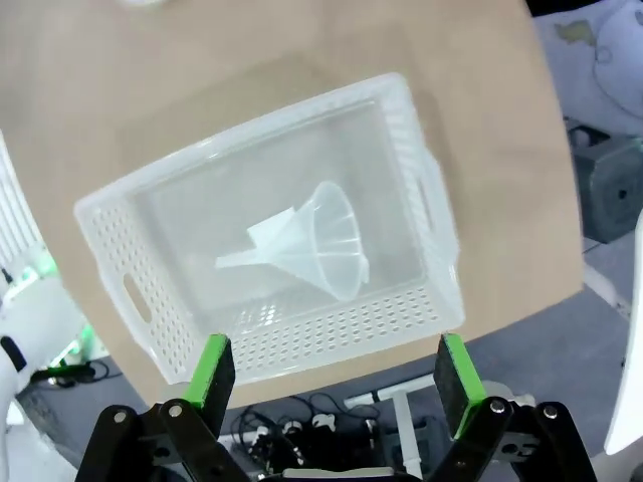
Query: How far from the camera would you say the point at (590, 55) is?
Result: 1.052 m
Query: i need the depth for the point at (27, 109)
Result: 0.299 m
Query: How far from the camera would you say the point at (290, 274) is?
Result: 0.365 m
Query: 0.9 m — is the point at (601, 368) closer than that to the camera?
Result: no
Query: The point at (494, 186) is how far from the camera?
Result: 0.331 m
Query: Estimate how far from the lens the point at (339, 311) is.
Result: 0.374 m
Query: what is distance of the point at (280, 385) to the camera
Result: 0.420 m
